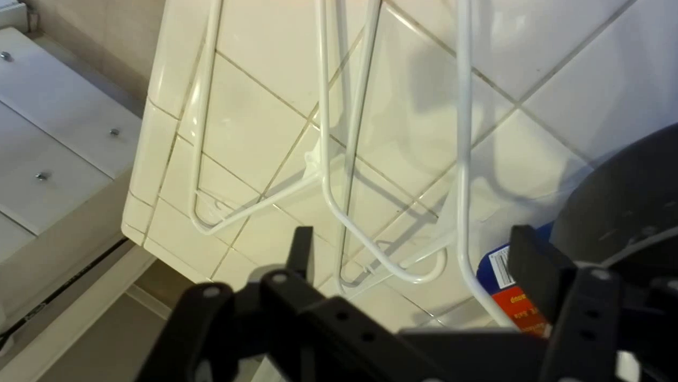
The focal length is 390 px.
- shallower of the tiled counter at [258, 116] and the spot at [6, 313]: the tiled counter at [258, 116]
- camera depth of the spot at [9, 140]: 1.357 m
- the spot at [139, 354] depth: 2.717 m
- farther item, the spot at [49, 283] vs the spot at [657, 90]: the spot at [49, 283]
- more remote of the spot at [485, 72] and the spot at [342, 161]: the spot at [342, 161]
